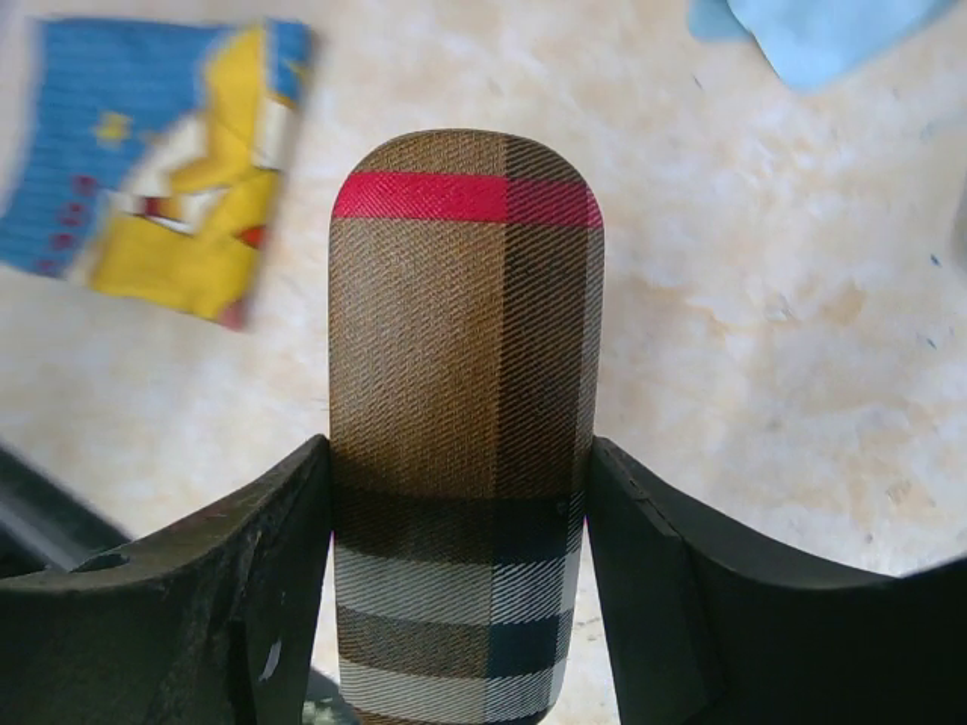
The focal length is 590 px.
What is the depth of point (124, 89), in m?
0.41
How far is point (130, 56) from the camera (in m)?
0.41
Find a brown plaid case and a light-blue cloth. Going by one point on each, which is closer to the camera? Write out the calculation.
Brown plaid case: at (469, 240), depth: about 11.9 cm
Light-blue cloth: at (813, 41), depth: about 26.5 cm
Comparison: 11.9 < 26.5
Closer: brown plaid case
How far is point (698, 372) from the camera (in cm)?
27.3
